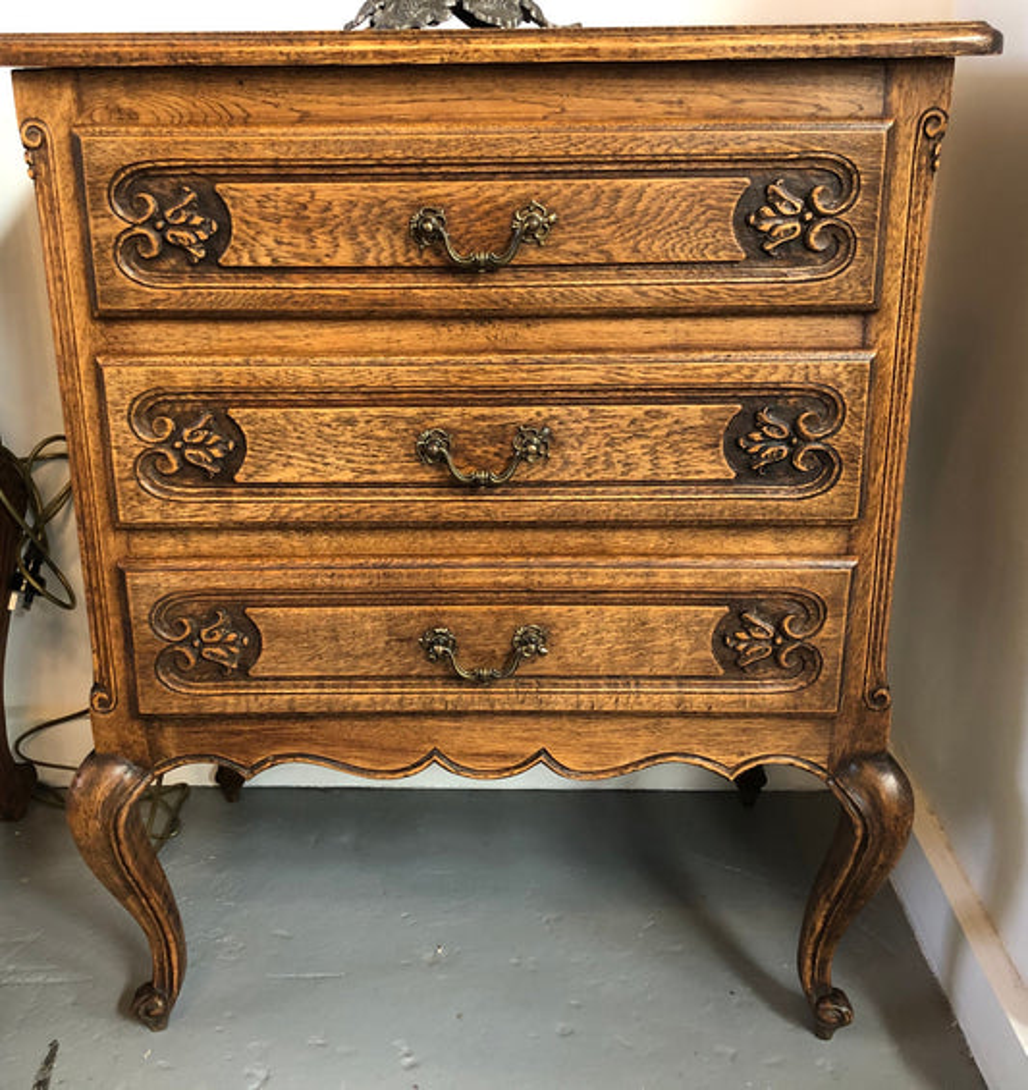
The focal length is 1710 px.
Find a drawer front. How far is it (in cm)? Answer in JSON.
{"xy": [483, 191], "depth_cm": 128.3}
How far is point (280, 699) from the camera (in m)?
1.412
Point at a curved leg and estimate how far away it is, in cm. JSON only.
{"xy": [851, 874], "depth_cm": 147.5}
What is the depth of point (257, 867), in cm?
180.8
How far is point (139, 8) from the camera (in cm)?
170.0
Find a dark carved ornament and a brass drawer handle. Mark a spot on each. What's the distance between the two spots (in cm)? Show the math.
Dark carved ornament: at (170, 220), depth: about 129.0 cm
Brass drawer handle: at (483, 261), depth: about 128.1 cm
Gap in the image plane: about 23.7 cm
Depth gap = 129.0 - 128.1 = 0.9 cm
Total distance = sqrt(gap in the image plane^2 + depth gap^2) = sqrt(23.7^2 + 0.9^2) = 23.7 cm
